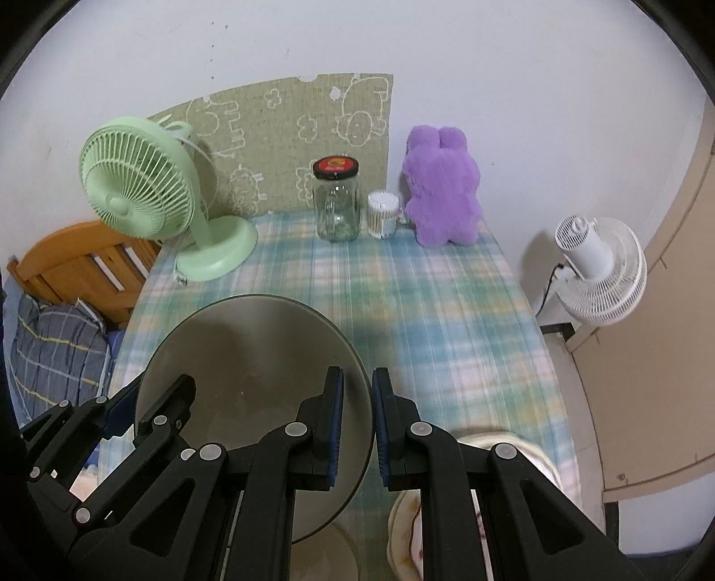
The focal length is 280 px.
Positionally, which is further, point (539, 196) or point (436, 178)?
point (539, 196)

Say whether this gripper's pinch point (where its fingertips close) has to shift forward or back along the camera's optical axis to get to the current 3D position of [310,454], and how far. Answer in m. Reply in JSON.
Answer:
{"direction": "back", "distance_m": 0.057}

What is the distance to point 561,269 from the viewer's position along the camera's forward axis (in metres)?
0.52

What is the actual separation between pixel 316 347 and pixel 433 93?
0.47m

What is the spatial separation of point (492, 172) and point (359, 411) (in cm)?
58.0

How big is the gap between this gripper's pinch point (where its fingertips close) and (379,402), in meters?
0.04

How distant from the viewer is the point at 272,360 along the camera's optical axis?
0.15m

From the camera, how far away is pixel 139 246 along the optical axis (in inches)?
20.16

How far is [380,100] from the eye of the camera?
37.3 centimetres

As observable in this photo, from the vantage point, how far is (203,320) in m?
0.14

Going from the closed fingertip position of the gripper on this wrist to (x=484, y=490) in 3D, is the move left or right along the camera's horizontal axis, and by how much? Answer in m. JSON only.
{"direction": "right", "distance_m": 0.037}

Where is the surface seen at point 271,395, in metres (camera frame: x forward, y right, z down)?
(0.159, -0.052, 0.055)

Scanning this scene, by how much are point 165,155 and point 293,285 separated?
0.899 ft

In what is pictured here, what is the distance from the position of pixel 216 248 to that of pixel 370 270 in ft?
0.94

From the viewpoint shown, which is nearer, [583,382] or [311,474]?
[311,474]

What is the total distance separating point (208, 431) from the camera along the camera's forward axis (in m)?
0.14

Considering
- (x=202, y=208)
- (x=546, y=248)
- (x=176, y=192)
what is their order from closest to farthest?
(x=176, y=192) < (x=202, y=208) < (x=546, y=248)

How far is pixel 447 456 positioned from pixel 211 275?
47.4cm

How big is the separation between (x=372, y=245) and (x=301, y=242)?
127 mm

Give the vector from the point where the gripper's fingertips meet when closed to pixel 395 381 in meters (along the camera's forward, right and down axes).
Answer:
(0.204, 0.049, 0.057)

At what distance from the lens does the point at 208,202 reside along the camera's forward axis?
501 millimetres

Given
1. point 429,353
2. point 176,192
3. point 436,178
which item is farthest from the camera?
point 436,178

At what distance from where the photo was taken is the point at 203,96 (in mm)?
319

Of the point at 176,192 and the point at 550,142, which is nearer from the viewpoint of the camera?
the point at 176,192

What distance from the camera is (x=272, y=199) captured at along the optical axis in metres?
0.53

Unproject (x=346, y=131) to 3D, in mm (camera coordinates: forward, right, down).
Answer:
(419, -16, -311)

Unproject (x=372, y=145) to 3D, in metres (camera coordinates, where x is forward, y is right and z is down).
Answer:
(0.445, 0.032, -0.297)
